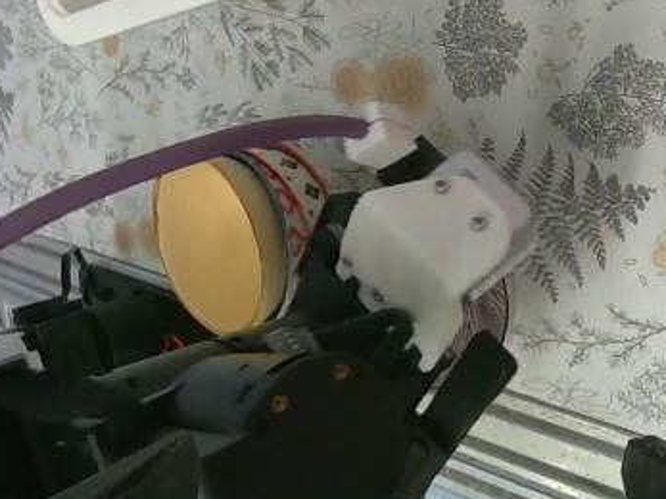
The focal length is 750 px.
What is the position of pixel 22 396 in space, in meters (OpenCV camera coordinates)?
(-0.091, 0.044, 0.229)

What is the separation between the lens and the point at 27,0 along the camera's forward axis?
716 millimetres

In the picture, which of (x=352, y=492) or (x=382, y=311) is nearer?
(x=352, y=492)

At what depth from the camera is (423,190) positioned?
268 mm

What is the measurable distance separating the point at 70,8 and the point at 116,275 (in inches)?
12.21

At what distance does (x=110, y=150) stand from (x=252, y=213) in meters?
0.303

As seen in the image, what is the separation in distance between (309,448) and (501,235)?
111 mm

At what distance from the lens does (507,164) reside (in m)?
0.446

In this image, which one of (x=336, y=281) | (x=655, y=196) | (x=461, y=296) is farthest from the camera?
(x=655, y=196)

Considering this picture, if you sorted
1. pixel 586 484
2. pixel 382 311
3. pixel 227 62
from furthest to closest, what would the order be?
1. pixel 227 62
2. pixel 586 484
3. pixel 382 311

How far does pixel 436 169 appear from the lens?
275mm

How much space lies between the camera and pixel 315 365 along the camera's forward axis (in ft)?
0.662

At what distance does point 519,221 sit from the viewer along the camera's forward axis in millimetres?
267

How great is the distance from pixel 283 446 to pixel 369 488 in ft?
0.110

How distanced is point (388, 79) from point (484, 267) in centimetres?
25.3

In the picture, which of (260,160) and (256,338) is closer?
(256,338)

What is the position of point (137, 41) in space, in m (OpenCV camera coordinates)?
(-0.155, -0.165, 0.634)

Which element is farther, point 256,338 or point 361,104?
point 361,104

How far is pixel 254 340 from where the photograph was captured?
0.272 meters

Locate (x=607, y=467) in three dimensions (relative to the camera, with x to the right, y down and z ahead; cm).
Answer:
(17.0, 13.5, 44.1)

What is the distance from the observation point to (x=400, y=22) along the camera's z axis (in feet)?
1.556

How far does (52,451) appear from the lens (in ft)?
0.731

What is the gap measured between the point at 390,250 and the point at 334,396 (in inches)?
3.29
